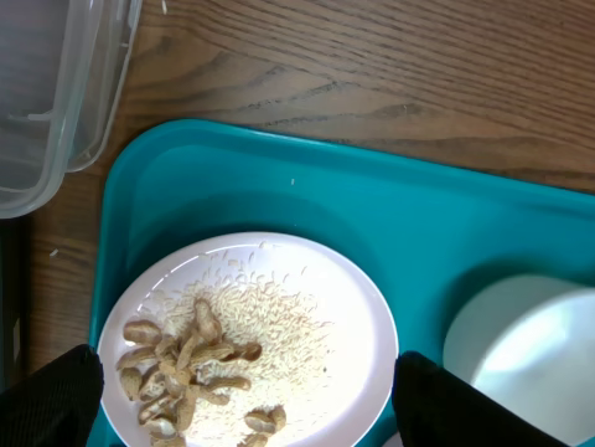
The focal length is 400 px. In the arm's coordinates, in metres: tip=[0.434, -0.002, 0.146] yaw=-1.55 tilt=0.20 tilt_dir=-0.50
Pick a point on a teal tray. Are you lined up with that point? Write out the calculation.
Teal tray: pixel (444, 229)
Where the gripper would land: (222, 212)
Error right in the image ≈ 0.140 m
Error up in the image ≈ -0.013 m
Image right, in the arm's axes = (cos(yaw), sin(yaw)) = (cos(-1.55), sin(-1.55)) = (0.021, -1.000)
Image up, in the arm's axes = (-sin(yaw), cos(yaw)) = (1.000, 0.021)
Move = error right × image right + error up × image up = 0.140 × (0.021, -1.000) + (-0.013) × (1.000, 0.021) = (-0.010, -0.140) m
Goal = tip + move = (0.434, -0.002) + (-0.010, -0.140) = (0.424, -0.142) m
Distance to move = √((-0.010)² + (-0.140)²) = 0.140 m
Lined up (within 0.02 m)? 0.140 ≥ 0.02, so no
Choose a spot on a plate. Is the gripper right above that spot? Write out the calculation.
Plate: pixel (277, 256)
Where the gripper would land: (222, 212)
Error right in the image ≈ 0.031 m
Error up in the image ≈ -0.024 m
Image right, in the arm's axes = (cos(yaw), sin(yaw)) = (cos(-1.55), sin(-1.55)) = (0.021, -1.000)
Image up, in the arm's axes = (-sin(yaw), cos(yaw)) = (1.000, 0.021)
Move = error right × image right + error up × image up = 0.031 × (0.021, -1.000) + (-0.024) × (1.000, 0.021) = (-0.023, -0.032) m
Goal = tip + move = (0.434, -0.002) + (-0.023, -0.032) = (0.411, -0.034) m
Distance to move = √((-0.023)² + (-0.032)²) = 0.039 m
Lined up (within 0.02 m)? 0.039 ≥ 0.02, so no
